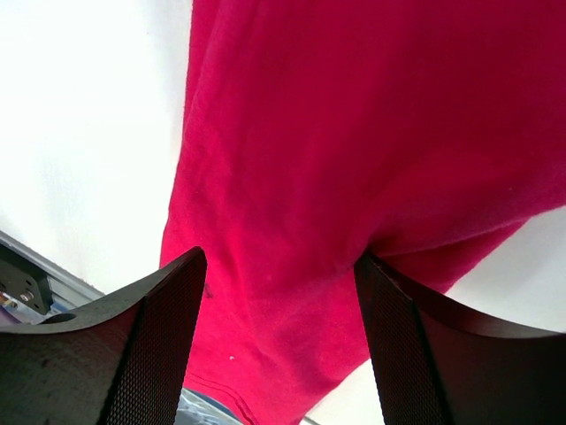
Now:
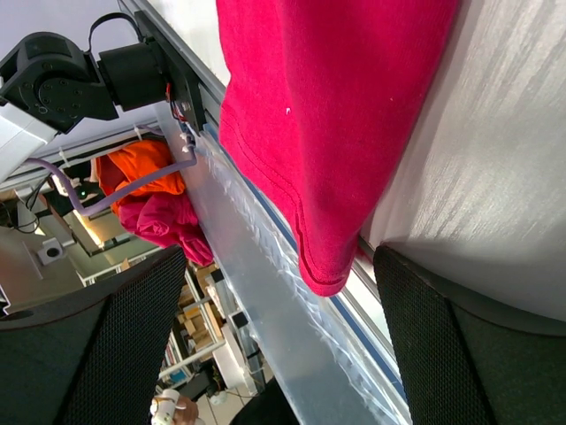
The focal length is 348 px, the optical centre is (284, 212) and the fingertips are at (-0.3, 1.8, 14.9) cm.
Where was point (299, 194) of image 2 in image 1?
[238, 392]
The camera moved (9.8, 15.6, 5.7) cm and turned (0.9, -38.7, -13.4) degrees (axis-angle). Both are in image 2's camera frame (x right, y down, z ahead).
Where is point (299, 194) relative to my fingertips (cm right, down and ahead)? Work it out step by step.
Same point in image 1: (238, 392)
Lens distortion: small
With the camera's turn undone = (238, 392) rotated by (-0.9, 38.7, 13.4) degrees = (441, 432)
Shift in y = 432 - 194 = 238 px
Pixels from centre = 432 - 212 = 220 px
Depth = (focal length * move down - pixels from centre * move ahead) / shift = (348 * 15.6 - 220 * 5.7) / 238 = (5428.8 - 1254) / 238 = 4174.8 / 238 = 17.5 cm
Right of the camera = (x - centre x) * depth / focal length = (299 - 284) * 17.5 / 348 = 0.8 cm
Down from the camera = (y - centre y) * depth / focal length = (194 - 212) * 17.5 / 348 = -0.9 cm
From the fingertips = (right, down, depth) - fingertips = (0.8, -0.9, 17.5) - (-0.3, 1.8, 14.9) = (1.1, -2.7, 2.6) cm
Would closing now pinch that exact spot? no
